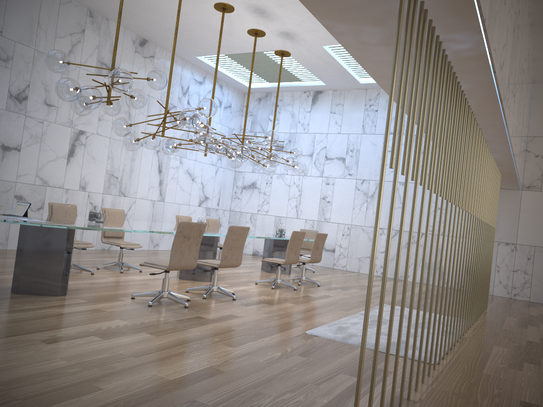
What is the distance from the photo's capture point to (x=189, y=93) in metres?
12.6

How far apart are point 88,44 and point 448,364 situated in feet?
29.6

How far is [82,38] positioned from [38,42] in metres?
1.01

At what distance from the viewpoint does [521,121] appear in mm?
7853

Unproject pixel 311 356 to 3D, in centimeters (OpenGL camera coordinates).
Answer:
(34, -132, -405)

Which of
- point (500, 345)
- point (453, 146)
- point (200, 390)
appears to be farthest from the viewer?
point (500, 345)

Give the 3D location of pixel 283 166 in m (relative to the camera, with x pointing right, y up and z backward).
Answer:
(0.37, 1.11, -13.95)

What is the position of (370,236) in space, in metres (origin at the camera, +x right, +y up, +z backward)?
(2.62, -0.87, -12.48)

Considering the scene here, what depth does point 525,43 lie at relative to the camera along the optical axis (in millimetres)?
6925

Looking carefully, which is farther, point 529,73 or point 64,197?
point 64,197

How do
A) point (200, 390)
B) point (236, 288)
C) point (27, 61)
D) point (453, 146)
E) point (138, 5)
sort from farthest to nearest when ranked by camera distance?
point (138, 5) > point (27, 61) > point (236, 288) > point (453, 146) > point (200, 390)

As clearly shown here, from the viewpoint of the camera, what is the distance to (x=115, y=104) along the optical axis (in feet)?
21.4

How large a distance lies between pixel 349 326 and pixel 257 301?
1.52 metres

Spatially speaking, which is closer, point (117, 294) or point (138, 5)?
point (117, 294)

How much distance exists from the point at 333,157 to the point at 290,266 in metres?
4.27

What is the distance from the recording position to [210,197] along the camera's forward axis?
13.8 m

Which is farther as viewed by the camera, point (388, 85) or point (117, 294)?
point (117, 294)

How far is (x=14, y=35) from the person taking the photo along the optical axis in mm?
8407

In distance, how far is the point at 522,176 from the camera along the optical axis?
1011 cm

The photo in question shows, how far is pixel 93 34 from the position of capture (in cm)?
983

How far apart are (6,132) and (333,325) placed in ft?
22.3

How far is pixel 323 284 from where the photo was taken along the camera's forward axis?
30.1 feet

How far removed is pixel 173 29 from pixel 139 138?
13.7 feet
